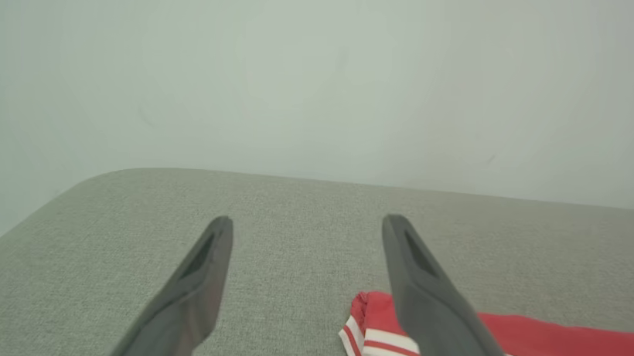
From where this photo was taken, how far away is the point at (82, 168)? About 67.9 cm.
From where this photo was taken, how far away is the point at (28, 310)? About 24.9 cm.
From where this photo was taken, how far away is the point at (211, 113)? About 63.7 cm.
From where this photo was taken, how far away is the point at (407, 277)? About 8.7 cm.
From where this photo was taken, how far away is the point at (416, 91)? About 61.5 cm.
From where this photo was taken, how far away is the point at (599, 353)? About 23.2 cm.
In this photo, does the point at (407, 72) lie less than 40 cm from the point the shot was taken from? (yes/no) No.
